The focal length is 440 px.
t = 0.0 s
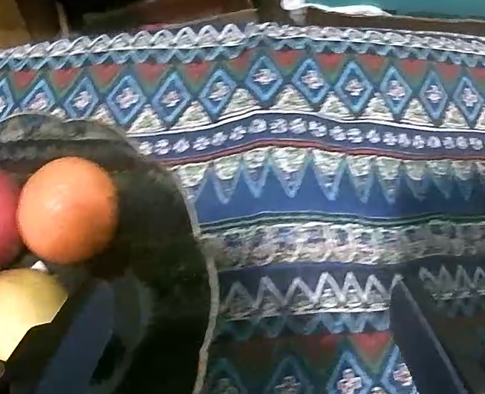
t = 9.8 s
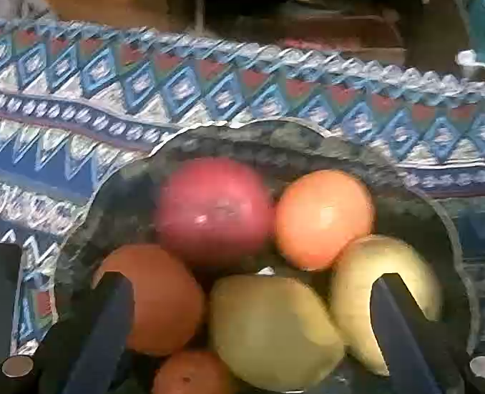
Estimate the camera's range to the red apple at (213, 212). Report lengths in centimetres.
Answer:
24.2 cm
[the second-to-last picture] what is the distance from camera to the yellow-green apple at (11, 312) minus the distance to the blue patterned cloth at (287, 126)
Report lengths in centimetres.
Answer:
-8.3 cm
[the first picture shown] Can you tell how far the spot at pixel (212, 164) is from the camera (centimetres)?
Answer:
29.2 cm
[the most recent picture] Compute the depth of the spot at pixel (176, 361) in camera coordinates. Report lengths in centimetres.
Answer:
22.7 cm
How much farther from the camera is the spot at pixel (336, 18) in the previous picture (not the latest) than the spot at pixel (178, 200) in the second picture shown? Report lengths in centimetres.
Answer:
20.3 cm
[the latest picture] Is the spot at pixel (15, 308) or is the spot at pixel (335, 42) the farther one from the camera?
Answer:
the spot at pixel (335, 42)
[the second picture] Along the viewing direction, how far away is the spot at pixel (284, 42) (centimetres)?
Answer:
72.2 cm
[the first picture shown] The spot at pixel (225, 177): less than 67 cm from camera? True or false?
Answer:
true
